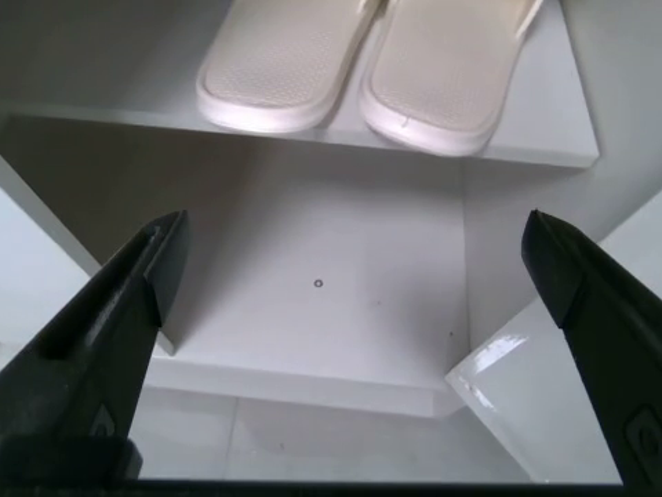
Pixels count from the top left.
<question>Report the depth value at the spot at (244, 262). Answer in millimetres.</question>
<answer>The camera is 465 mm from the spot at (244, 262).</answer>
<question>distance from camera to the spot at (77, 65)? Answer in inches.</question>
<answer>I'd say 10.8 in.</answer>
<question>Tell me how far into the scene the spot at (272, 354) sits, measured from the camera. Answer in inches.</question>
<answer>About 16.5 in.</answer>
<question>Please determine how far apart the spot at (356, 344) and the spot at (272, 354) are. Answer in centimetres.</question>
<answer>Roughly 7.9 cm in a straight line.</answer>
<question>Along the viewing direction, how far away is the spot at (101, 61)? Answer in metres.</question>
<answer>Approximately 0.275 m.</answer>
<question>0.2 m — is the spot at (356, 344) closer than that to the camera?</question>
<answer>no</answer>
